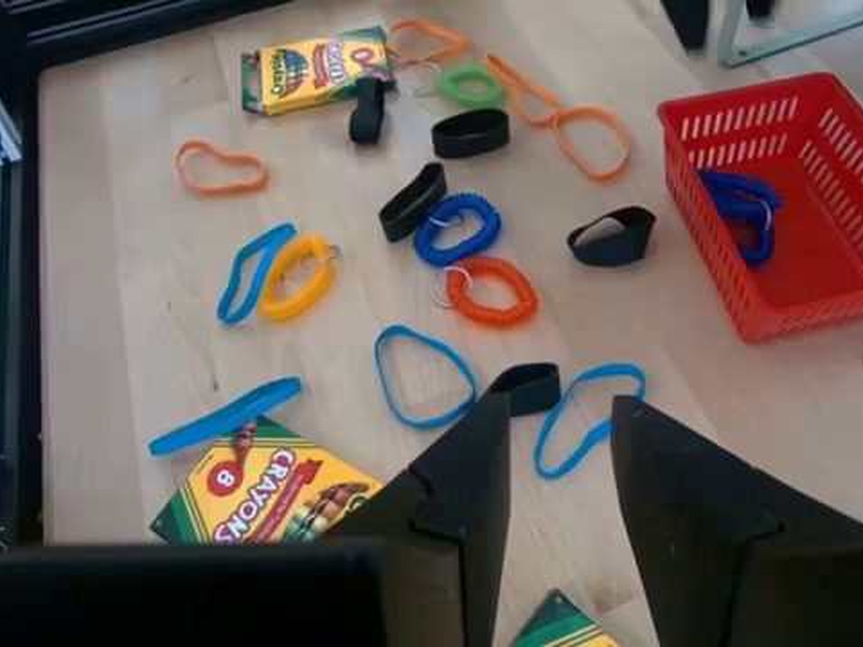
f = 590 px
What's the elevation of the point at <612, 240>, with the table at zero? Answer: The point at <612, 240> is 0.018 m above the table.
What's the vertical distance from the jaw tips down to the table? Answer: The tool tip's height over the table is 0.187 m.
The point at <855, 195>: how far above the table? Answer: Measured up from the table, the point at <855, 195> is at 0.025 m.
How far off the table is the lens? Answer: The lens's height over the table is 0.291 m.
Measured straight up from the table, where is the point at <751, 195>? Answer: The point at <751, 195> is 0.018 m above the table.
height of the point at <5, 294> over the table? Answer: Measured up from the table, the point at <5, 294> is at 0.000 m.
